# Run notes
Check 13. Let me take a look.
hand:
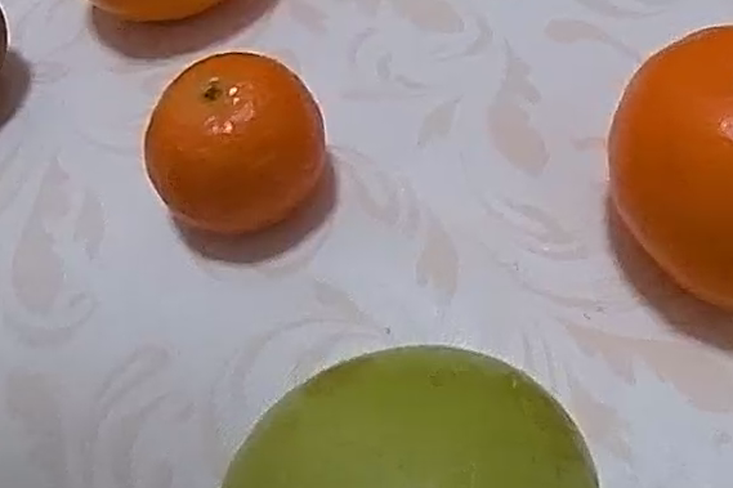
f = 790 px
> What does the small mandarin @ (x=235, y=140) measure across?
3.6 cm
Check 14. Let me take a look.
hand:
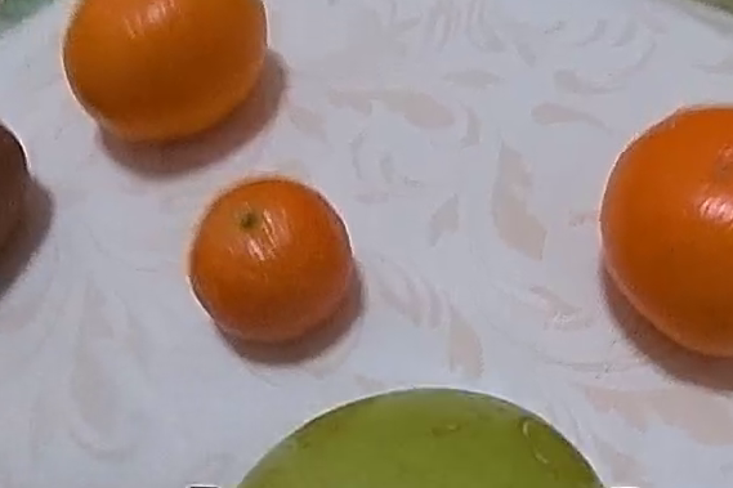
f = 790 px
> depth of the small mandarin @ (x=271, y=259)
16.6 cm
